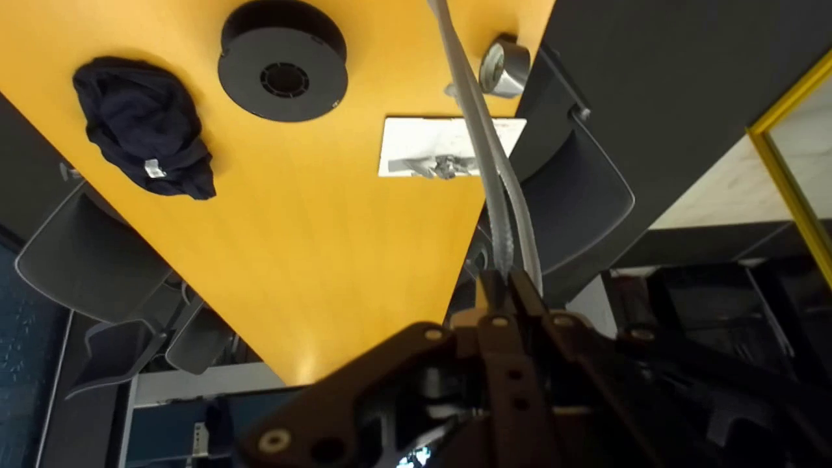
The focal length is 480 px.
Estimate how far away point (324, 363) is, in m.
2.706
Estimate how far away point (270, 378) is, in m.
4.375
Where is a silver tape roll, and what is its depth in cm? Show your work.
Pixel: (513, 69)
Edge pixels: (498, 96), (512, 41)
Size in the image = √((512 - 498)² + (96 - 41)²) = 57 px
Real size ≈ 9.1 cm
Distance from the camera = focal length · real size / size in the image = 480 · 9.1 / 57 = 76.6 cm
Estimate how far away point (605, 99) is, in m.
2.440
